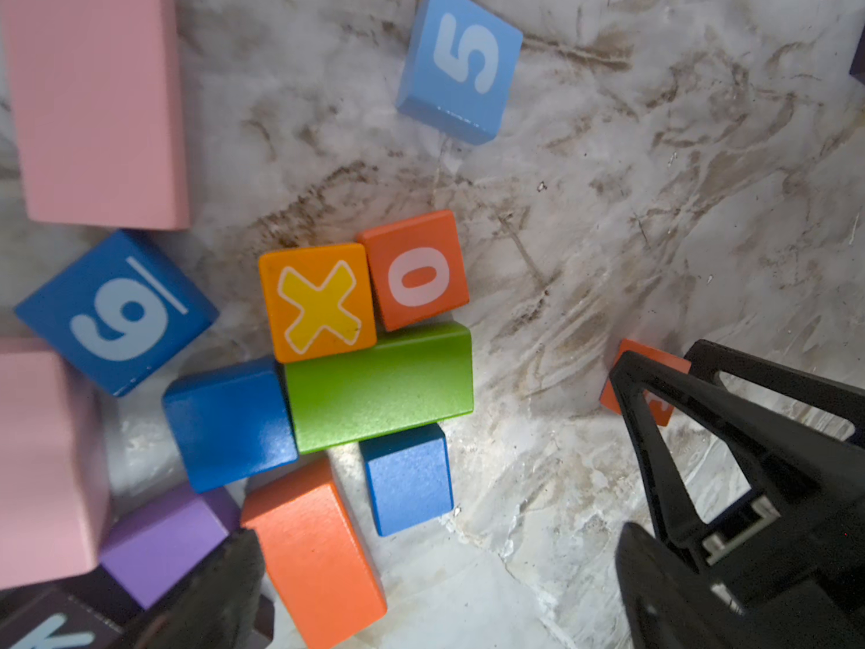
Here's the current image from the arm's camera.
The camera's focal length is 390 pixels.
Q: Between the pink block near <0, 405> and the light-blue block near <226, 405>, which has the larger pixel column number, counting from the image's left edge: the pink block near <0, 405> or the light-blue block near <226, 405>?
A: the light-blue block
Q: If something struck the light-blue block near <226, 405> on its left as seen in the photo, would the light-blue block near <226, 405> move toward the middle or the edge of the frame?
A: the middle
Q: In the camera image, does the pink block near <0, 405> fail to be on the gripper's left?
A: no
